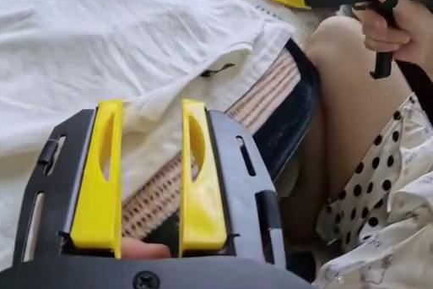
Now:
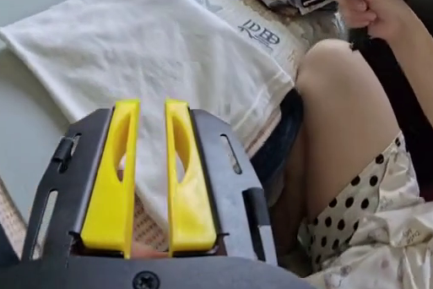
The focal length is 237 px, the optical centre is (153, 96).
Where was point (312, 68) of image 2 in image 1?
[322, 39]
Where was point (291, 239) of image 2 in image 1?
[310, 229]
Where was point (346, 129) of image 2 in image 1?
[363, 93]
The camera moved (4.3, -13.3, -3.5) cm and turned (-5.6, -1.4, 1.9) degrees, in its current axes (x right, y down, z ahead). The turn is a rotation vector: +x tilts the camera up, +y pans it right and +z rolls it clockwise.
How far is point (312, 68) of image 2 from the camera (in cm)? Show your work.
Match in image 1: (322, 39)
Lens distortion: too large to triangulate
Depth by eye ≈ 52.1 cm
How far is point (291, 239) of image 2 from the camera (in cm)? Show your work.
Match in image 1: (310, 229)
Lens distortion: too large to triangulate
Depth by eye ≈ 58.3 cm
